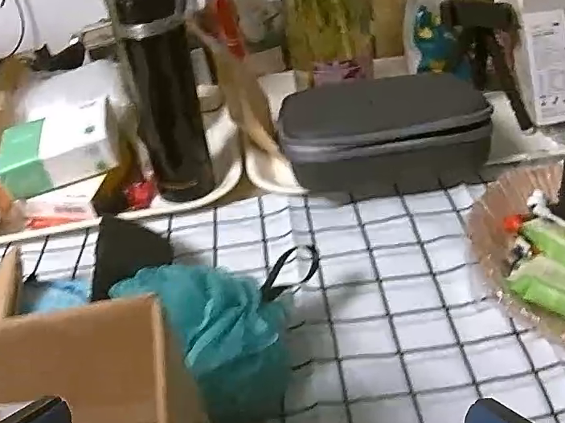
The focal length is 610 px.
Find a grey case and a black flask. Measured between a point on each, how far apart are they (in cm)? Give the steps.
Grey case: pixel (384, 130), depth ≈ 52.9 cm
Black flask: pixel (163, 94), depth ≈ 56.0 cm
Gap across the image ≈ 20.9 cm
Depth gap = 56.0 − 52.9 = 3.1 cm
Distance = √(gap across the image² + depth gap²) = √(20.9² + 3.1²) = 21.1 cm
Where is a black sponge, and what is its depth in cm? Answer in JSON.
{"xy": [128, 250], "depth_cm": 51.4}
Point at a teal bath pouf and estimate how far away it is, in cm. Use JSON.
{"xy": [235, 323], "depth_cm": 37.9}
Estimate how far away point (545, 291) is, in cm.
42.1
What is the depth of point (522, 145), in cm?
63.0
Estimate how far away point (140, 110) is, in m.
0.579
